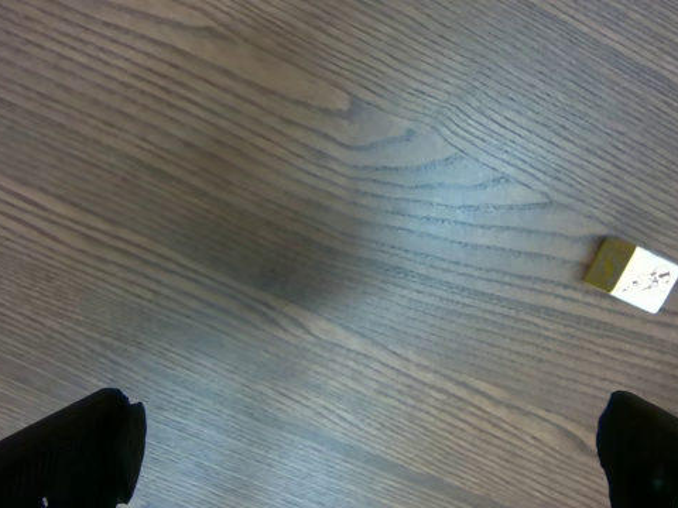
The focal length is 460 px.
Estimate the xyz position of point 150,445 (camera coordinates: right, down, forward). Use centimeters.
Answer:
(-11.8, 12.0, 29.0)

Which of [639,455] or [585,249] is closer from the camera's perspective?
[639,455]

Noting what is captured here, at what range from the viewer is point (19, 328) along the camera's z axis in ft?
0.899

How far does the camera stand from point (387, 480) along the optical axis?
0.299m

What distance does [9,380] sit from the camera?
11.02 inches

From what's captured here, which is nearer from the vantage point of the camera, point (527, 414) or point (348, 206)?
point (348, 206)

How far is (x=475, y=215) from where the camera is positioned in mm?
268

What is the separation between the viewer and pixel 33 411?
28.4 centimetres

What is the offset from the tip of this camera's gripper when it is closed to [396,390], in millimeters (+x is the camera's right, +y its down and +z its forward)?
(34, 52, 192)

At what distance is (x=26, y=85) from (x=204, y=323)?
16.1 centimetres

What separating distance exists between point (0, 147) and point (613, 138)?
34.6 cm

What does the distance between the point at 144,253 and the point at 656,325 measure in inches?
12.53

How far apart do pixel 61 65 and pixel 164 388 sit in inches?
7.52

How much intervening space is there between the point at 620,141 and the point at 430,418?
204 millimetres

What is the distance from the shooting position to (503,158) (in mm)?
263

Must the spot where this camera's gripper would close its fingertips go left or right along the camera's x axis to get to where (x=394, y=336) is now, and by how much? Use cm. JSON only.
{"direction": "right", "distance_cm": 3.2}

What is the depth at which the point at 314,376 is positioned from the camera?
0.284 metres

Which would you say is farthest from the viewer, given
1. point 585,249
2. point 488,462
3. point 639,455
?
point 488,462

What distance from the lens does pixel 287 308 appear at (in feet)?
0.905

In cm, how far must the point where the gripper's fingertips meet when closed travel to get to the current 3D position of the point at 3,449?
5.9

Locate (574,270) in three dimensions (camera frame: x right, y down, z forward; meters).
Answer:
(0.145, 0.010, 0.276)

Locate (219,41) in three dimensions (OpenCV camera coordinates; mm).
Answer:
(-64, -114, 248)

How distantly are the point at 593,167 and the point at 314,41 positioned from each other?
0.580ft

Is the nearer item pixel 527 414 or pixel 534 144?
pixel 534 144

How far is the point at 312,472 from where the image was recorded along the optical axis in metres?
0.296

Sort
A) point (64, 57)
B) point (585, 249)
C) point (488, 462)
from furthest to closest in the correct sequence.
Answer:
point (488, 462) → point (585, 249) → point (64, 57)

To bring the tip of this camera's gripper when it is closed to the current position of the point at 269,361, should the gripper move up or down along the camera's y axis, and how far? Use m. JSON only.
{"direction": "down", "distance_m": 0.032}
